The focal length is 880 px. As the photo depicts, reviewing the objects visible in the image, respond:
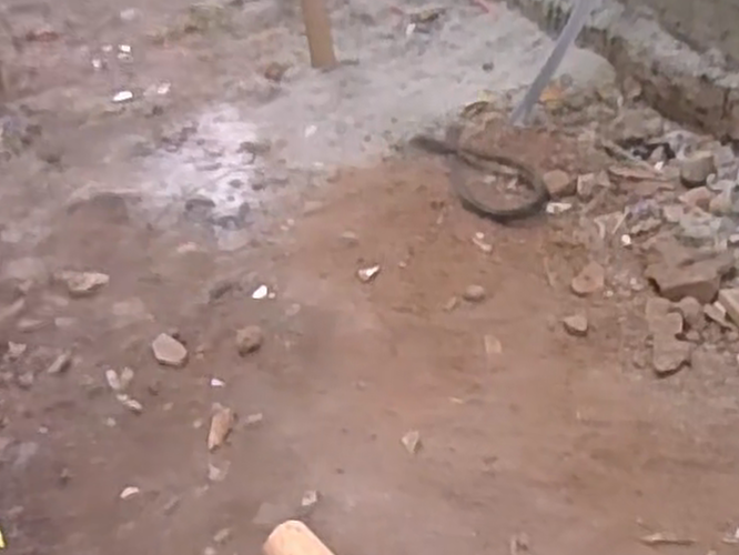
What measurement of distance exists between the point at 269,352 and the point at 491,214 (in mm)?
399

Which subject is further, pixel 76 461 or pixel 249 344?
pixel 249 344

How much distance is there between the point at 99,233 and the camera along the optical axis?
1.518m

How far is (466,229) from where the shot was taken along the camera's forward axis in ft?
4.347

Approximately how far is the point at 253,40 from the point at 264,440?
143.5cm

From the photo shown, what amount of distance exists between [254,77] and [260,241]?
0.729m

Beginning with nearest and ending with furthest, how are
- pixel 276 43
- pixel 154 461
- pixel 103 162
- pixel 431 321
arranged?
pixel 154 461 < pixel 431 321 < pixel 103 162 < pixel 276 43

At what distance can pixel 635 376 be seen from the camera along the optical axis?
0.992 meters

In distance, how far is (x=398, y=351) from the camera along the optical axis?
1.138 metres

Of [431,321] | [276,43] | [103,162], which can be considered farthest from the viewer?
[276,43]

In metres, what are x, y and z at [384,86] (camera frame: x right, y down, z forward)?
(0.033, -0.399, 1.884)

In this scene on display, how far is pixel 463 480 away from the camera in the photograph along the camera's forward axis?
3.114ft

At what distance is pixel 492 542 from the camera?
872mm

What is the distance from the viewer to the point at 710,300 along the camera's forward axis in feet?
3.532

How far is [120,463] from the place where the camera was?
1.063 meters

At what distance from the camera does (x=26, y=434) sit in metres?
1.123

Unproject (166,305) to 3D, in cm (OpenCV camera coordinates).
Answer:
(-30.1, 4.4, 133.6)

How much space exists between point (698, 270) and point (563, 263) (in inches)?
7.20

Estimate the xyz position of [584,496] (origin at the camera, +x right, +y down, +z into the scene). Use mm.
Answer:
(222, 226, 888)

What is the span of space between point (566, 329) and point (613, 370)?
9.7cm

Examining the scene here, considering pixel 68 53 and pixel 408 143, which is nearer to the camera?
pixel 408 143

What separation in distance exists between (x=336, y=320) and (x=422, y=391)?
201 millimetres

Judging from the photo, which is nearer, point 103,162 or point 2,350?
point 2,350
